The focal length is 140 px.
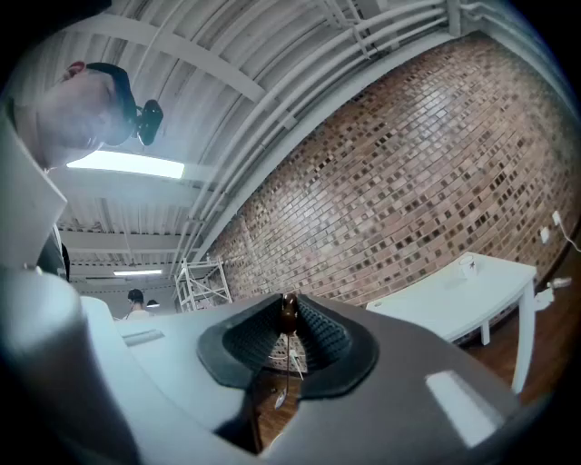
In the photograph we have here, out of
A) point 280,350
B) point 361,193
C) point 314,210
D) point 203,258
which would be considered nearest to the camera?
point 361,193

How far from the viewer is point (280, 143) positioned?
4.884 feet

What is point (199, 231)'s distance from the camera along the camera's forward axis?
227.5 centimetres

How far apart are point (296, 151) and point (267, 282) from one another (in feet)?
4.951

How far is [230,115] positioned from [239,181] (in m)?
0.883

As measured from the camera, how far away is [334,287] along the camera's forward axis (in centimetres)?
106.0

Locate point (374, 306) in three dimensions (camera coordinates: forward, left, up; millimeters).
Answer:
(779, -566, -528)

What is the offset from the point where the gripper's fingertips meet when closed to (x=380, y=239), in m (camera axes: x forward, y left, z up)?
(0.773, -0.646, -0.020)

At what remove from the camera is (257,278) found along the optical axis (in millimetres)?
1626

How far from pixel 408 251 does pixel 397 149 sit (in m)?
0.752

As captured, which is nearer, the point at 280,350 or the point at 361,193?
the point at 361,193

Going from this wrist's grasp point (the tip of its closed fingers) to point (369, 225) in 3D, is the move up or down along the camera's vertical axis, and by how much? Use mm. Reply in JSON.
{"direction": "up", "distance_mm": 78}

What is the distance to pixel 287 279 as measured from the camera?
1.353 meters

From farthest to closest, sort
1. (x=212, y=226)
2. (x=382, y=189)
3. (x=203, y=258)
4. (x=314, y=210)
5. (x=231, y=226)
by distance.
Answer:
(x=203, y=258)
(x=212, y=226)
(x=231, y=226)
(x=314, y=210)
(x=382, y=189)

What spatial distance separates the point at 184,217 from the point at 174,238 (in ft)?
2.648

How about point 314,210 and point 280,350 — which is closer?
point 314,210

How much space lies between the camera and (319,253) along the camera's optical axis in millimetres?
1163

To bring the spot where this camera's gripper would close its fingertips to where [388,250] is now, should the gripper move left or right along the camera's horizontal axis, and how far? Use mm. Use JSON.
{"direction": "right", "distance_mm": 692}

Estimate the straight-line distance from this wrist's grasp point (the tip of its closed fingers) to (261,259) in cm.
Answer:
154.6

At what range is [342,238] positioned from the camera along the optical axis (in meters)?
1.048

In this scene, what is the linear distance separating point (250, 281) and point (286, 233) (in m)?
0.879

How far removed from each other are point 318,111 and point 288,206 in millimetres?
1111

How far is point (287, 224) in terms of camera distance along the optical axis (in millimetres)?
1381

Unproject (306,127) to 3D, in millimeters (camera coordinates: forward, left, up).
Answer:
(1287, -163, 1102)

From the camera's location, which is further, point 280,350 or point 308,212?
point 280,350

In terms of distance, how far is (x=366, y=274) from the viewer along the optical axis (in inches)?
36.29

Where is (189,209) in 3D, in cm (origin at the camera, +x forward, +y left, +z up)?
(222.6, 192.1, 37.2)
